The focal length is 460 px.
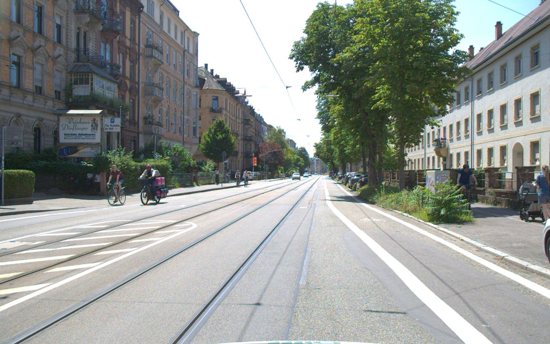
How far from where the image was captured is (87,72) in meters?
33.0

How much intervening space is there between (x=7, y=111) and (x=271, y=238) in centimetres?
2335

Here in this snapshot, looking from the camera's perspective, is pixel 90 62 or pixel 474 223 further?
pixel 90 62

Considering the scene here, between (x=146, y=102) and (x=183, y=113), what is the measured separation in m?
13.3

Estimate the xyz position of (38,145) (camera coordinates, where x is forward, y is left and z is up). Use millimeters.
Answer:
(30310, 15807, 1503)

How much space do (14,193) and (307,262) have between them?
1630 centimetres

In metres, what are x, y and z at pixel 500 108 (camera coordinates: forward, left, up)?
(35.85, -17.13, 4.47)

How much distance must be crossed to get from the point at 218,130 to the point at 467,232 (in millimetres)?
60073

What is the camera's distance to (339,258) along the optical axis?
814cm

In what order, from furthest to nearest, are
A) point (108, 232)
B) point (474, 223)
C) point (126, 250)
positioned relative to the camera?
point (474, 223), point (108, 232), point (126, 250)

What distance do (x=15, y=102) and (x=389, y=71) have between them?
21.7 metres

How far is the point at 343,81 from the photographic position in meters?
28.1

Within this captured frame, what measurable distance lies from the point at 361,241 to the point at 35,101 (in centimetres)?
2709

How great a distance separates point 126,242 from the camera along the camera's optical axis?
9939 millimetres

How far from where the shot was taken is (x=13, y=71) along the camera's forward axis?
2906 centimetres

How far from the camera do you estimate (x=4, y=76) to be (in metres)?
26.8

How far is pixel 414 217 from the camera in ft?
51.3

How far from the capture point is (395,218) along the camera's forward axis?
49.6ft

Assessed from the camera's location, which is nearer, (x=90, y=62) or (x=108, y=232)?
(x=108, y=232)

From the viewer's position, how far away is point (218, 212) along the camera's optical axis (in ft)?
55.9

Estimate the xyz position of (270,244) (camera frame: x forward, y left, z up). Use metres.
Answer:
(9.59, 0.18, -1.49)

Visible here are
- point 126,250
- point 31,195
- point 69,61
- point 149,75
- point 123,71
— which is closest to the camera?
point 126,250

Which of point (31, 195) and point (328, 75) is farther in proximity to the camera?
point (328, 75)
